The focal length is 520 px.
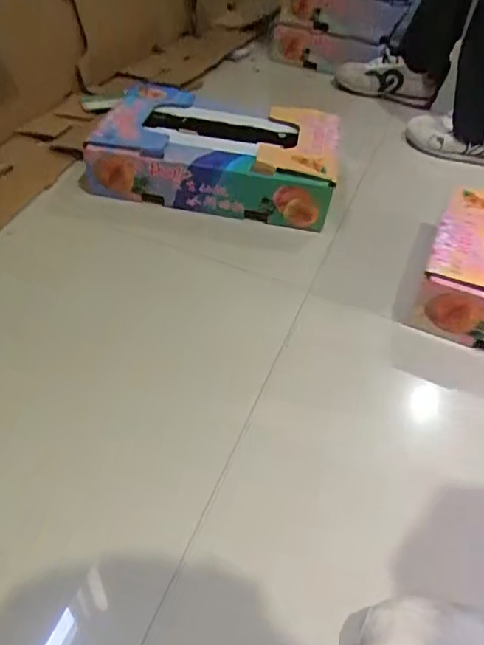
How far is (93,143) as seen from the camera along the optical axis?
2.623 feet

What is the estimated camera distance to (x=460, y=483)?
56.9 centimetres

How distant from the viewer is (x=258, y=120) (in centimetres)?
90.3

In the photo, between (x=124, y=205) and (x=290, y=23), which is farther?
(x=290, y=23)

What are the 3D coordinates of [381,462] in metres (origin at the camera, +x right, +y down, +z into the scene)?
(0.155, 0.156, 0.577)

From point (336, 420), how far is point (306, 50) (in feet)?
3.60

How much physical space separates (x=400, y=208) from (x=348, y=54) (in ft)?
1.85

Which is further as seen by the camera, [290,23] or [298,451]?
[290,23]

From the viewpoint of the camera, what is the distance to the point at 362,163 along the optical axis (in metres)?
1.04

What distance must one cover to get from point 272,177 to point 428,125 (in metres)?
0.51

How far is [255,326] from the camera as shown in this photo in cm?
80.8

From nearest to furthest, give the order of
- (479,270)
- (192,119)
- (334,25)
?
(479,270), (192,119), (334,25)

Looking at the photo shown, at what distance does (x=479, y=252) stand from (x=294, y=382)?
31.9cm

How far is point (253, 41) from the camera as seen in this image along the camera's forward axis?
1.33 meters

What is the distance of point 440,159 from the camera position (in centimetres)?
112.1

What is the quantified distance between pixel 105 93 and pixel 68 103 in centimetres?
23.5

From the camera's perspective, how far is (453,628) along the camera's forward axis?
402 millimetres

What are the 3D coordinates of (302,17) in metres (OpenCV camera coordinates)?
(0.142, -0.718, 1.222)

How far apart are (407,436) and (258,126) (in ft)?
1.96

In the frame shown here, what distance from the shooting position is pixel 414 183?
1079 millimetres

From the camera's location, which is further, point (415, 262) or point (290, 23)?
point (290, 23)

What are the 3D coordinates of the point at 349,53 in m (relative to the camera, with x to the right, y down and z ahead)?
(0.278, -0.696, 1.344)

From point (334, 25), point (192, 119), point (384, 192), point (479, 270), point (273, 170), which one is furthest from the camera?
point (334, 25)
